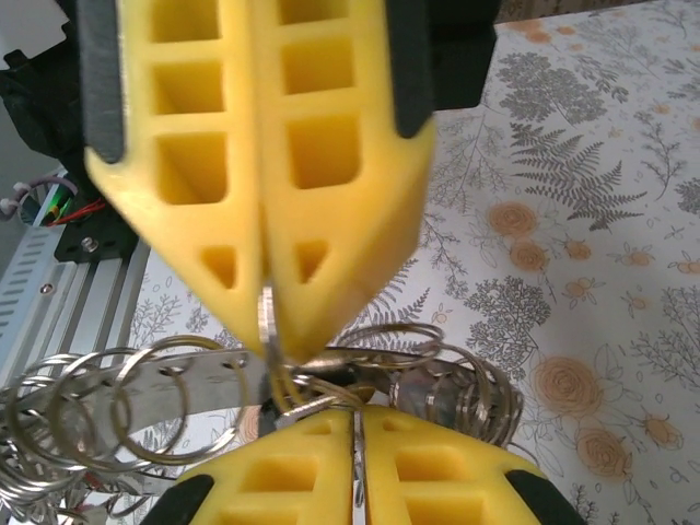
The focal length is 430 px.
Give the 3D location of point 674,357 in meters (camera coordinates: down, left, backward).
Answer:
(0.062, -0.211, -0.277)

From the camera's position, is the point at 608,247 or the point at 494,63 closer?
the point at 608,247

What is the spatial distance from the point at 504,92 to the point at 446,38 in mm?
425

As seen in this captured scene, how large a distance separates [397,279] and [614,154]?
0.249 meters

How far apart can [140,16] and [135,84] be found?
1.0 centimetres

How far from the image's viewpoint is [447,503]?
57 millimetres

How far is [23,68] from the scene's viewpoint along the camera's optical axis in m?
0.305

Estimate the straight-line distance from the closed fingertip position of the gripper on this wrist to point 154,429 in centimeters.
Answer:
24.5

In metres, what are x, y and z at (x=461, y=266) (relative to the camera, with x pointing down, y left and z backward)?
(0.003, -0.086, -0.339)

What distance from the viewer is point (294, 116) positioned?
2.37 inches

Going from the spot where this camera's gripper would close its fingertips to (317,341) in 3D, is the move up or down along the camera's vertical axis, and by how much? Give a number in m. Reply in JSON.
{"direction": "up", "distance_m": 0.023}

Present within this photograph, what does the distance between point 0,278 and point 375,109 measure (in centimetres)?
46.4

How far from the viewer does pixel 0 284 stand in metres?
0.378

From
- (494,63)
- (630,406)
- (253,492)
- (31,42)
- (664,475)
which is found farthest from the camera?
(494,63)

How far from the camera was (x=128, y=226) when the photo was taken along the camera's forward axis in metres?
0.392

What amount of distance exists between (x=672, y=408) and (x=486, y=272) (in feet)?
0.470

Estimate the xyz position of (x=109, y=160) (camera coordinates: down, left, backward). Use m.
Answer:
(-0.015, 0.035, -0.060)

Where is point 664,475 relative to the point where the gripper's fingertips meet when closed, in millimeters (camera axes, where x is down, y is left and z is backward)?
(84, -174, -144)

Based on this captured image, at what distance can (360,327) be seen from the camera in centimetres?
31.4

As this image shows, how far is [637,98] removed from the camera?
0.449 m

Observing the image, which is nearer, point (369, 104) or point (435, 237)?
point (369, 104)

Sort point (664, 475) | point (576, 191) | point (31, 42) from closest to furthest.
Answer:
point (664, 475) → point (31, 42) → point (576, 191)

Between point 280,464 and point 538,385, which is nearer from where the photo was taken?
point 280,464

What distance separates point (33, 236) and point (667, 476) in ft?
1.771

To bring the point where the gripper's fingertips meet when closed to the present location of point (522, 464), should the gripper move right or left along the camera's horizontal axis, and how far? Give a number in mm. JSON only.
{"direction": "right", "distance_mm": 25}

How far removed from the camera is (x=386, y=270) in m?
0.072

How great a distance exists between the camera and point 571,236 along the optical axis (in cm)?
34.6
